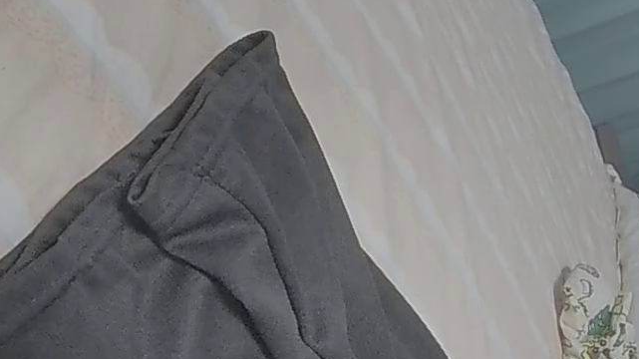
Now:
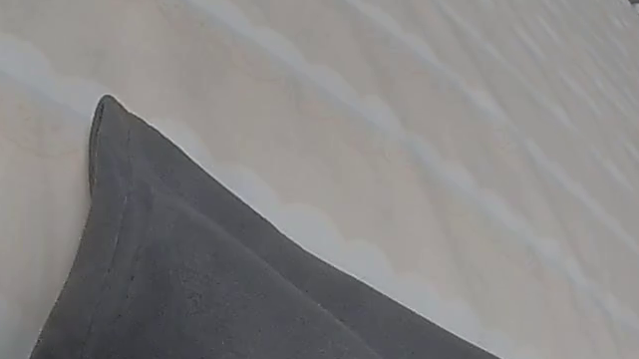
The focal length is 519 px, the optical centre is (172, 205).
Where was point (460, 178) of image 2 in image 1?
[406, 171]
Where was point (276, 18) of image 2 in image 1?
[323, 15]
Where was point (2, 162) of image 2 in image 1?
[158, 5]
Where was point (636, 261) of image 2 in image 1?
[523, 319]
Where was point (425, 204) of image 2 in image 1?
[378, 169]
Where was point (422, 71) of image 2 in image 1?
[404, 96]
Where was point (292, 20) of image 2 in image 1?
[332, 21]
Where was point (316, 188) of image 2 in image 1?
[316, 118]
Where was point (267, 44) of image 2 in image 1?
[313, 26]
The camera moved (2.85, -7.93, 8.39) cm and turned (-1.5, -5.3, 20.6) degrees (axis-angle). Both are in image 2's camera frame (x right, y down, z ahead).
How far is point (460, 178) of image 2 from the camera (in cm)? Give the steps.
In image 1: (406, 171)
Lens distortion: too large to triangulate
Estimated depth ~ 23.8 cm
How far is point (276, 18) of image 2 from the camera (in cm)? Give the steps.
In image 1: (323, 15)
Lens distortion: too large to triangulate
Estimated depth ~ 22.1 cm
